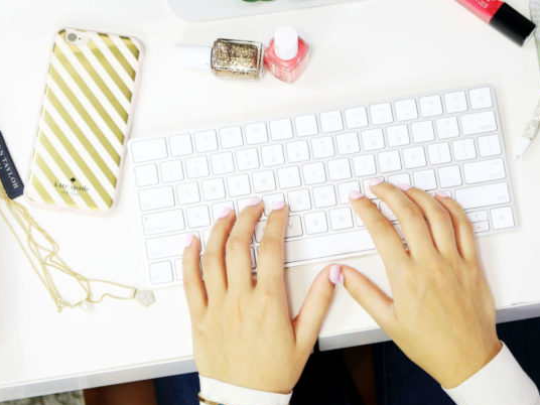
**Question:** I need the length of the computer keyboard located at (322,172). Report lengths in cm. Round it.
**Answer:** about 28 centimetres

**Question:** Report the longest visible dimension of the smartphone located at (85,121). Report lengths in cm. Round it.
**Answer:** about 14 centimetres

**Question:** Before I do anything, I need to know how wide the smartphone located at (85,121) is. Report lengths in cm. Round it.
**Answer:** about 7 centimetres

